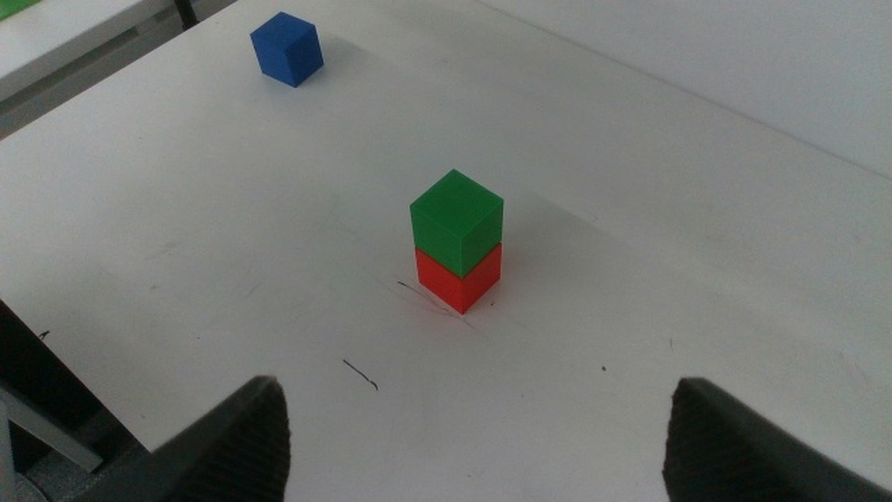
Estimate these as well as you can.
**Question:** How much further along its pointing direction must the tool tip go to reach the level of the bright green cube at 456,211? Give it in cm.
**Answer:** 33.2

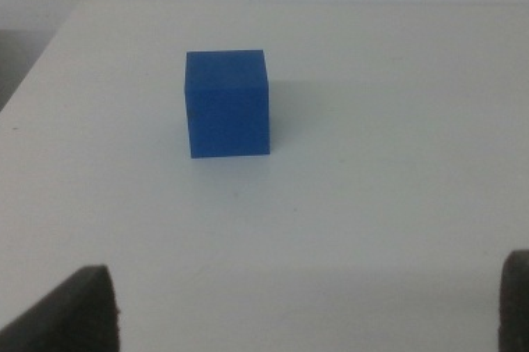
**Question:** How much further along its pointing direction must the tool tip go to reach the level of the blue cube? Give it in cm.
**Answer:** 26.9

